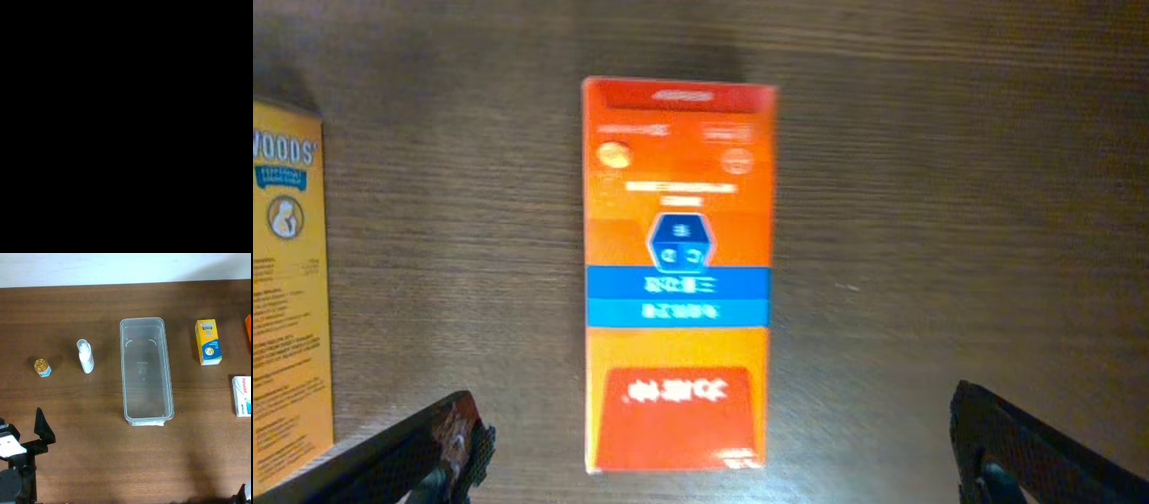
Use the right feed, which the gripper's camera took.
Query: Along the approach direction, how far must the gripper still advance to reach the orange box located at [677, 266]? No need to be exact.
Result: 8 centimeters.
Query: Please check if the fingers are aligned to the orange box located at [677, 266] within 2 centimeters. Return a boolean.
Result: true
